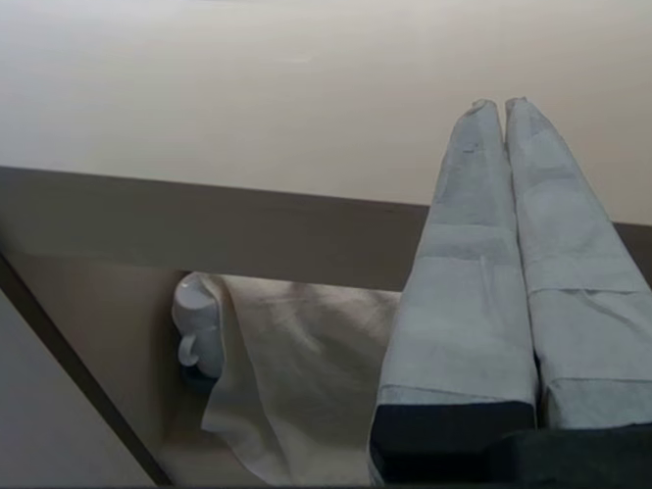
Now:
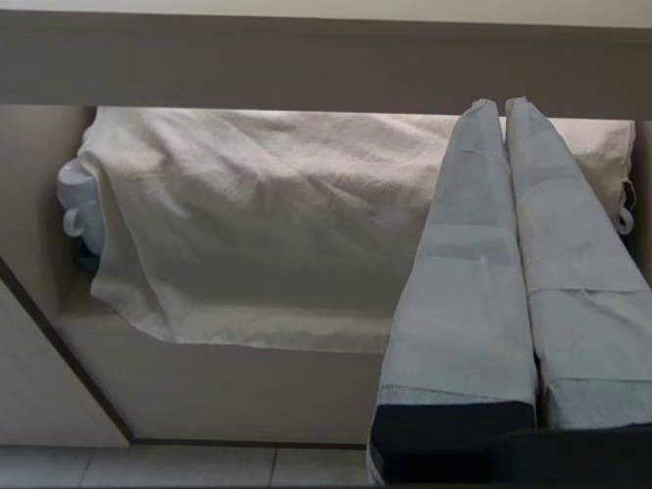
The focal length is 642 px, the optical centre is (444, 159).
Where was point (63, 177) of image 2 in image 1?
[180, 298]
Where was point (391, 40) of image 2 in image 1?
out of view
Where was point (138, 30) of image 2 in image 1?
[341, 215]
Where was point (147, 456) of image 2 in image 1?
out of view
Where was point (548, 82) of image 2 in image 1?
out of view
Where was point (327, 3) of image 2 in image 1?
[600, 191]
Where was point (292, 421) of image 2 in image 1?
out of view
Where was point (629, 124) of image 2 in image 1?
out of view
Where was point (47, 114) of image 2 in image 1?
hidden
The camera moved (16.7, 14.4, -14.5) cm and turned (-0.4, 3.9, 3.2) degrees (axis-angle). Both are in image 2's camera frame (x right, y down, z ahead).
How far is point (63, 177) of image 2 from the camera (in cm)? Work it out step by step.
Match in image 1: (180, 298)
Lens distortion: small
With the camera's turn undone = (180, 298) rotated by (0.4, -3.9, -3.2) degrees = (136, 314)
Disparity in y = 314 - 177 = 137 px
Pixels from centre = 314 - 159 = 155 px
Depth = (focal length * move down - pixels from centre * move ahead) / disparity = (642 * 14.4 - 155 * (-14.5)) / 137 = (9244.8 - (-2247.5)) / 137 = 11492.3 / 137 = 83.9 cm
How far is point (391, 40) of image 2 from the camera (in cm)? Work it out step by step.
Match in image 1: out of view, so can't triangulate
Depth by eye ≈ 53.4 cm
